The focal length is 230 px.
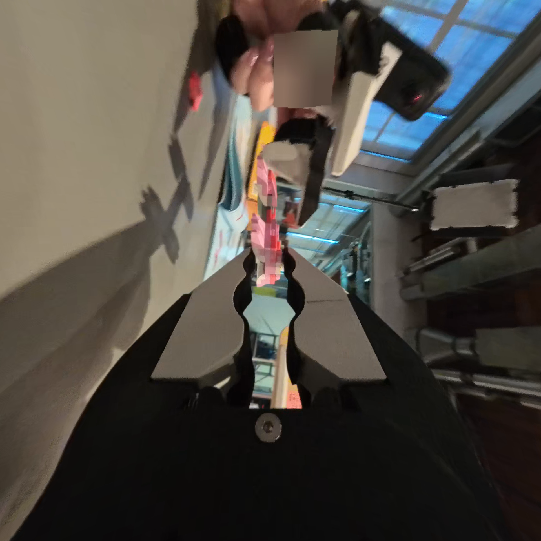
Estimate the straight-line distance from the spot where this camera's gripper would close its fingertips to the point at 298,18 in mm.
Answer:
160

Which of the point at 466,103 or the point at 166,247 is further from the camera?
the point at 466,103

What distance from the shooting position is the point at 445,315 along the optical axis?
3067mm

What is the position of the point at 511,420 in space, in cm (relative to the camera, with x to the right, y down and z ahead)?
(234.2, 145.8, 220.5)

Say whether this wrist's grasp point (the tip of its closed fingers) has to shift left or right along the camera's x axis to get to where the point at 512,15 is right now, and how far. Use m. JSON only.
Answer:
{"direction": "right", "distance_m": 2.165}

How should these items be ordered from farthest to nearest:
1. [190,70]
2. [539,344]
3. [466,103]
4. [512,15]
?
[466,103]
[512,15]
[539,344]
[190,70]

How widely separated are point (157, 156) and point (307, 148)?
0.433 ft

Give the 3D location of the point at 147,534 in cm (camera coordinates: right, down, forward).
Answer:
(-2.0, 4.3, 3.7)

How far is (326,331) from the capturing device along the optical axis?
78 millimetres

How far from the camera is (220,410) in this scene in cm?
5.4

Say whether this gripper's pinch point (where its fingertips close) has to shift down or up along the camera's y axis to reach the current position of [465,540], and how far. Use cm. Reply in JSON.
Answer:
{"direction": "down", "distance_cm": 5.7}

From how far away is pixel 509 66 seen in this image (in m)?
2.187

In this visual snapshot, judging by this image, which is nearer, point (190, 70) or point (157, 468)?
point (157, 468)

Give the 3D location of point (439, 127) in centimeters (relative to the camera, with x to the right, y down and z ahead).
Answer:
(222.7, -188.5, 299.2)

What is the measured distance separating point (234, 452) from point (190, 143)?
181mm

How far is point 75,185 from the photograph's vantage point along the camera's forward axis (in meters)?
0.076

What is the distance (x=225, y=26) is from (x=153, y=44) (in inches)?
3.80

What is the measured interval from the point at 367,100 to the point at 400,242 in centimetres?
384.1

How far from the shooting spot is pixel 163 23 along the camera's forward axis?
0.354 ft

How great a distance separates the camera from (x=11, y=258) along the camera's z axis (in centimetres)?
6.1

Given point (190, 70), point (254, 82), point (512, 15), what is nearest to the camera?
point (190, 70)

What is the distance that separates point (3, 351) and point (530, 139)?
3.734m

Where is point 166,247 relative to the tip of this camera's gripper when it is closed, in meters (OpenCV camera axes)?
(-0.071, -0.002, 0.002)

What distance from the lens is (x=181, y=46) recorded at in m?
0.128

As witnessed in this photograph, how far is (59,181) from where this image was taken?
7.1cm

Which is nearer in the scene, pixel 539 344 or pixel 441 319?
pixel 539 344

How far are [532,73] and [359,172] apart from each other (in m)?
1.883
